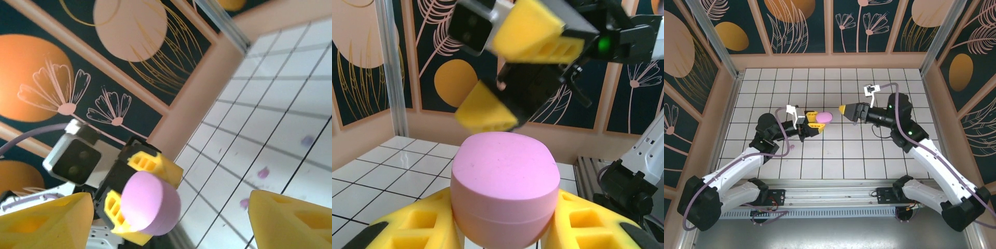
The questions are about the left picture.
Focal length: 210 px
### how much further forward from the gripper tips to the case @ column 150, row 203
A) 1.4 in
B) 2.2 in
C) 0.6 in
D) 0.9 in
A

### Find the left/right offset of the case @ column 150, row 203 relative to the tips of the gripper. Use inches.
0.5 in to the left.

